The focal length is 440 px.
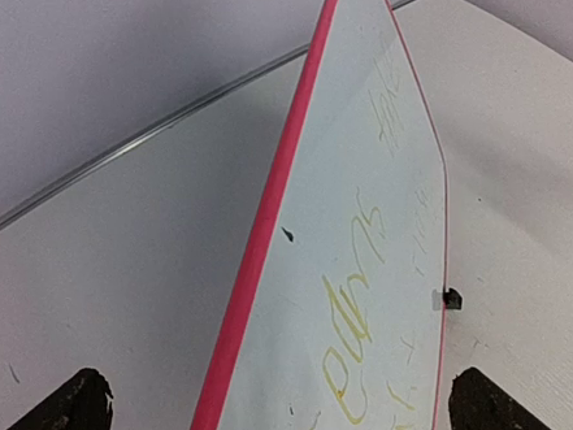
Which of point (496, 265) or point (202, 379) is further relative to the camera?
point (496, 265)

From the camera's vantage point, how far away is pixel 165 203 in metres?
0.503

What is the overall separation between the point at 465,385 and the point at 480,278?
386mm

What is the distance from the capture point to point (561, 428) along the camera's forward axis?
1.122 ft

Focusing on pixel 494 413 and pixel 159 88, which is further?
pixel 159 88

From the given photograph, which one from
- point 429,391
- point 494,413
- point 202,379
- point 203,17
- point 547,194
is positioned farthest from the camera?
point 203,17

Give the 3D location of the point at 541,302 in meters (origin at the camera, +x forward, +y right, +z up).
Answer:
(0.419, 0.273, -0.099)

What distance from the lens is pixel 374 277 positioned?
234mm

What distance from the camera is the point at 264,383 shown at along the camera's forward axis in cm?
13.0

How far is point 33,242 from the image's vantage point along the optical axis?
47.3cm

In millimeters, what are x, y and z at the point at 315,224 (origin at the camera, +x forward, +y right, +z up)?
(173, 11, -4)

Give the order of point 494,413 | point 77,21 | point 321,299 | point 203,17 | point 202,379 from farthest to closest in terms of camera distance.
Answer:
point 203,17 > point 77,21 > point 202,379 > point 321,299 > point 494,413

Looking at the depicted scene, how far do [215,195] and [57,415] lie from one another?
17.39 inches

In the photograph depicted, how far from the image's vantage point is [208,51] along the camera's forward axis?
22.82 inches

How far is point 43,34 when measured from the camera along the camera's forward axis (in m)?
0.405

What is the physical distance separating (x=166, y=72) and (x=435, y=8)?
0.525 metres

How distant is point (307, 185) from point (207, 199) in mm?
350

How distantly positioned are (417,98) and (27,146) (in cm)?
45.5

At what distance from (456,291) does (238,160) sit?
29.7 centimetres

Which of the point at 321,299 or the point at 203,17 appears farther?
the point at 203,17

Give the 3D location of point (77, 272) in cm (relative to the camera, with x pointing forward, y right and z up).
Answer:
(45.2, -23.1, -6.7)

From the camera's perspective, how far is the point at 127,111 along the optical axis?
21.88 inches

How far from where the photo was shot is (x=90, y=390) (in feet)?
0.290
